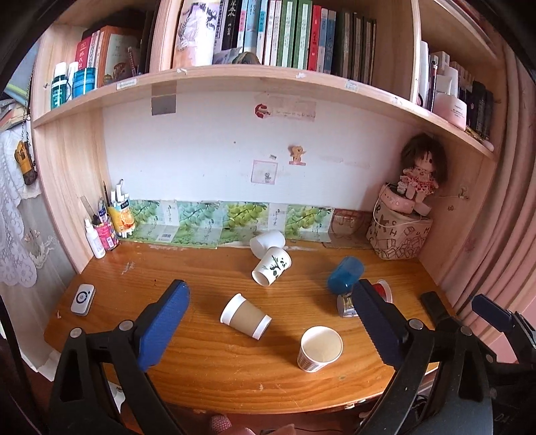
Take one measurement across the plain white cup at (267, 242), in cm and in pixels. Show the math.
True size ≈ 10.1 cm
Edges: (252, 251), (282, 234)
Size in pixels = √((282 - 252)² + (251 - 234)²) = 34 px
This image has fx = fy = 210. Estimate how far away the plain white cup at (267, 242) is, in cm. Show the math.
Distance = focal length × true size / size in pixels = 210 × 10.1 / 34 = 62.4 cm
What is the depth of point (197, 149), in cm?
54.8
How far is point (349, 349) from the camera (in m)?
0.35
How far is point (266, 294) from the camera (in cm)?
47.4
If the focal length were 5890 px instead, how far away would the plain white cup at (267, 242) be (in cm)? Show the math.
Distance = focal length × true size / size in pixels = 5890 × 10.1 / 34 = 1749.7 cm
